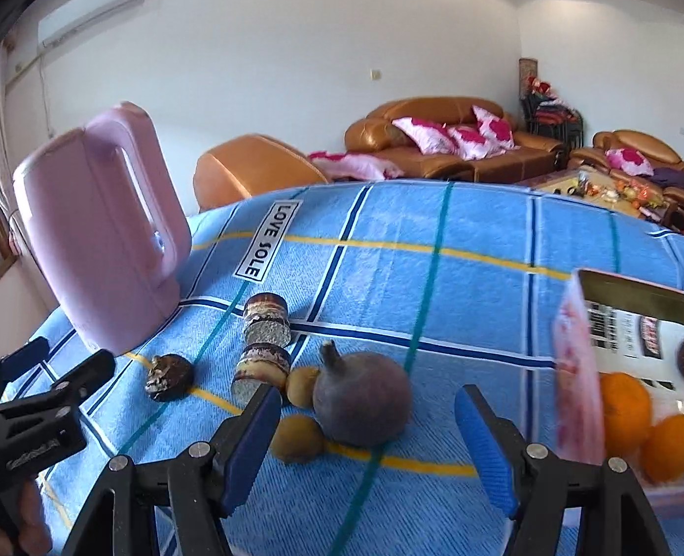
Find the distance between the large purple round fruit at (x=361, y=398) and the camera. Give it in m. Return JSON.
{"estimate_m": 0.123}
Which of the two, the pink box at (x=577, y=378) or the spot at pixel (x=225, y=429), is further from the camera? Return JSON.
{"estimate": "pink box at (x=577, y=378)"}
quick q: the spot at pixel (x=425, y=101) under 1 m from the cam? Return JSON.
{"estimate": false}
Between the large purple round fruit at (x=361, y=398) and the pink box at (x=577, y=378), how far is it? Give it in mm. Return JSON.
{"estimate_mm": 108}
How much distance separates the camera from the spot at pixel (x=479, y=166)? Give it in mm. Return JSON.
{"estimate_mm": 1822}
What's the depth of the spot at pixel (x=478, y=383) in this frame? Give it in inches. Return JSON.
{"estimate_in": 6.0}
